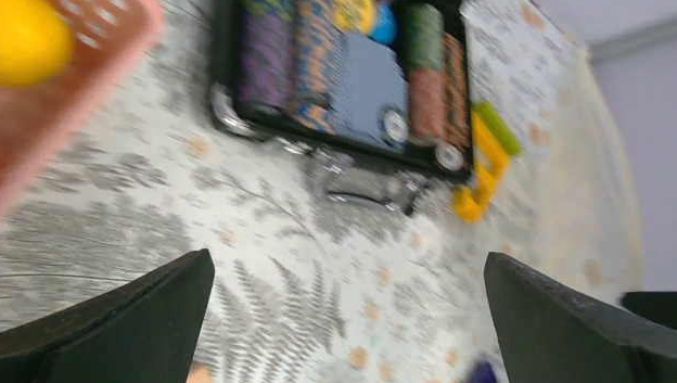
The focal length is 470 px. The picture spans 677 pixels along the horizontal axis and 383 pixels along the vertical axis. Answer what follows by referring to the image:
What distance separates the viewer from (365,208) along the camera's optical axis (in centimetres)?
43.2

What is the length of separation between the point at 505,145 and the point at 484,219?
0.10 metres

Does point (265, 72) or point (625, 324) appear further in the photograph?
point (265, 72)

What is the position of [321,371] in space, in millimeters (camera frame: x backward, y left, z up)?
(-372, 13, -145)

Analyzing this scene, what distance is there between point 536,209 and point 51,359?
68.0 centimetres

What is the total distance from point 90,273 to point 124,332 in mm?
207

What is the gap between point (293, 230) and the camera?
37.4cm

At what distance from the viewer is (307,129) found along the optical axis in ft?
1.13

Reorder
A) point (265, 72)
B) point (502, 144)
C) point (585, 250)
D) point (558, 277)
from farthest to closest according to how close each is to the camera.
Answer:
point (585, 250) > point (558, 277) > point (502, 144) > point (265, 72)

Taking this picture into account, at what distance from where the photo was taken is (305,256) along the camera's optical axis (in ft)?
1.24

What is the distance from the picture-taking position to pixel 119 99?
298mm

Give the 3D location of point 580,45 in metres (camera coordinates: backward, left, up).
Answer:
(-0.898, -0.474, 0.286)

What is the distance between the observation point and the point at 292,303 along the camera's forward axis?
0.36 metres

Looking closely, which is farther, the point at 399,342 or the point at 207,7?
the point at 399,342

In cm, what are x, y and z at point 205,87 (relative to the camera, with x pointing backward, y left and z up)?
(-33.9, 9.5, 7.5)

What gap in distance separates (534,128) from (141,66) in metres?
0.58

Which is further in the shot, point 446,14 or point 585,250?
point 585,250

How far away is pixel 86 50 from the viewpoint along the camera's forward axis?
0.884ft

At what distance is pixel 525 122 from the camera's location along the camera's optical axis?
0.68m

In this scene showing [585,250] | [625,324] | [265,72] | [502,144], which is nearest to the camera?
[625,324]

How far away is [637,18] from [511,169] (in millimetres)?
453

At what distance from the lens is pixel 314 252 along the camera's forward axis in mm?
384

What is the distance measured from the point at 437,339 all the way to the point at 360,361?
113 mm
